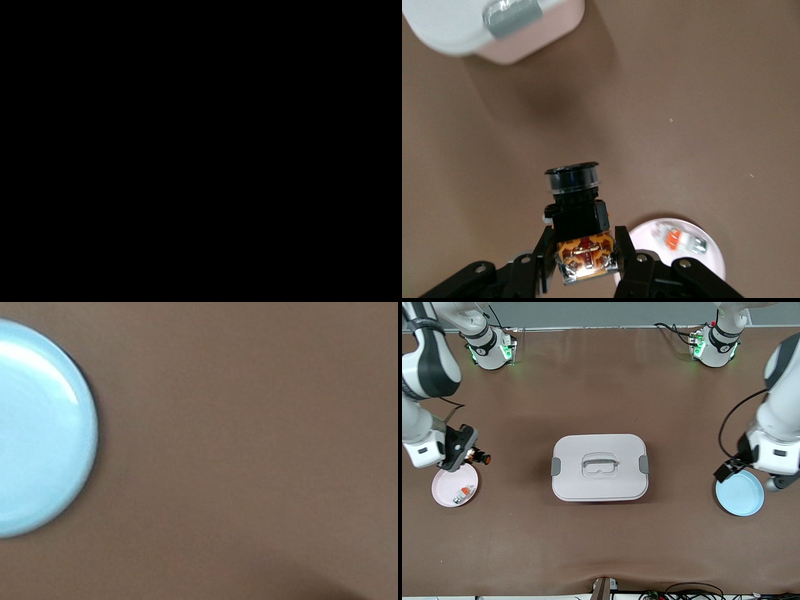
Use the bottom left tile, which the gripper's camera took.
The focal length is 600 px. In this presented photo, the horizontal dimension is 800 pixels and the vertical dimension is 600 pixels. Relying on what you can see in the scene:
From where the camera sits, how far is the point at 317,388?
0.542 meters

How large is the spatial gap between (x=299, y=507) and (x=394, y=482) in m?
0.090

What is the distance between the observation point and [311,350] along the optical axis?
0.542 meters

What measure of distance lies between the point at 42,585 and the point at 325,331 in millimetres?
341

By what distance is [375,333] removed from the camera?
21.37 inches

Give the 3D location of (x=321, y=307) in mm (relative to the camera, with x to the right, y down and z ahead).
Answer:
(110, -130, 543)

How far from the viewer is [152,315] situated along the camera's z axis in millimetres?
541

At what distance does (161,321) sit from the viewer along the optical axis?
1.776 feet

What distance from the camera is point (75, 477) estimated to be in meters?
0.527

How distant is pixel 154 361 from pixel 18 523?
18.5 centimetres

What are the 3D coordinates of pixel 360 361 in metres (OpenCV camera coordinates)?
(0.146, -0.081, 0.543)

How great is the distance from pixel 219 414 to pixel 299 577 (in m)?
0.164

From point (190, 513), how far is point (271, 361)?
6.09 inches

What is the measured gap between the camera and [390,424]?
0.543 meters

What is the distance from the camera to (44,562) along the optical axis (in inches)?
21.23

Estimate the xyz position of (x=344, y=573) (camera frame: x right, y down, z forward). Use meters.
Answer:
(0.133, 0.111, 0.542)

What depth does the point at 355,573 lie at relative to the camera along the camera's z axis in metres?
0.542

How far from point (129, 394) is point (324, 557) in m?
0.228
